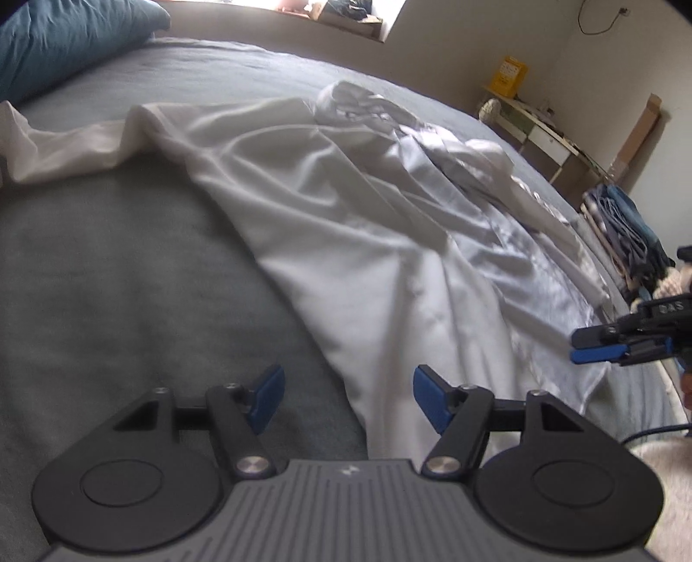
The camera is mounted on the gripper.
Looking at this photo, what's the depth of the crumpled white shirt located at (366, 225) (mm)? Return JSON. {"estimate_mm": 256}
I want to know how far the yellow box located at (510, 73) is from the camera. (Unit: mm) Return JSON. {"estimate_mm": 1358}
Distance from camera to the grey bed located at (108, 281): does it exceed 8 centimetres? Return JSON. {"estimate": true}
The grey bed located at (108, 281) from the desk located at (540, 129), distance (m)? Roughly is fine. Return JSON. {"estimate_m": 1.84}
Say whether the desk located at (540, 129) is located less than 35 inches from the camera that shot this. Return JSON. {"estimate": false}
